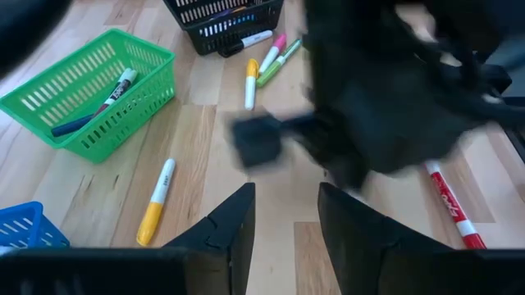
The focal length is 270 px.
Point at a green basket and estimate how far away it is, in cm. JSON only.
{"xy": [90, 93], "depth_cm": 33.4}
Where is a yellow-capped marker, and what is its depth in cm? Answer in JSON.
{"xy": [156, 203], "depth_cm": 24.5}
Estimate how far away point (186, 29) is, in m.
0.338
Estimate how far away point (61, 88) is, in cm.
30.7
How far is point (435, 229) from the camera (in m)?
0.230
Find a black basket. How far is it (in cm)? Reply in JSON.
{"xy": [221, 20], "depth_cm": 34.8}
